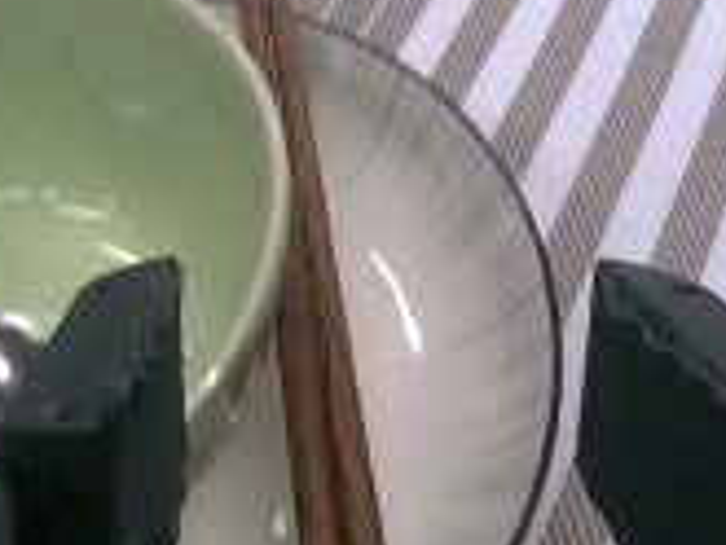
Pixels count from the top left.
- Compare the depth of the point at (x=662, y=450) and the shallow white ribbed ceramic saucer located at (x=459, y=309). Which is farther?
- The shallow white ribbed ceramic saucer located at (x=459, y=309).
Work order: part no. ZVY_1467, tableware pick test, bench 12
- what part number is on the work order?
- ZVY_1467
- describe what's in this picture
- A close-up between two dark gripper jaws of a green bowl and a pair of brown wooden chopsticks on a white dark-rimmed plate, set on a striped cloth.
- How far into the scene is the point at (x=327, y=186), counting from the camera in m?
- About 0.222 m.
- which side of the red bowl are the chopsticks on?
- The bowl is green, not red, and the chopsticks are on its right side.
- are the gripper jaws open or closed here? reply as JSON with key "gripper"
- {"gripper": "open"}
